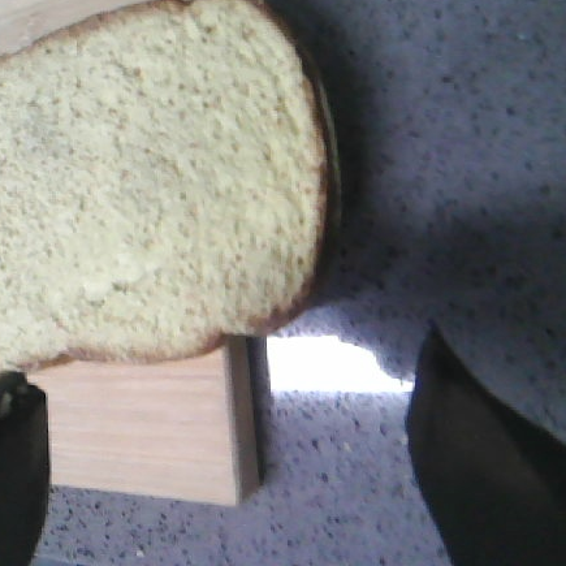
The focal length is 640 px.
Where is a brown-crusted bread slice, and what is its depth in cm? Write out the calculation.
Pixel: (138, 156)
Edges: (116, 11), (168, 358)
Size in pixels = √((168 - 116)² + (358 - 11)²) = 351 px
Physical size ≈ 11.2 cm
Distance = focal length × physical size / size in pixels = 640 × 11.2 / 351 = 20.4 cm
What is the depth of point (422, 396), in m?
0.108
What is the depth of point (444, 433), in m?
0.098
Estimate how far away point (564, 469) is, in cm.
7.7
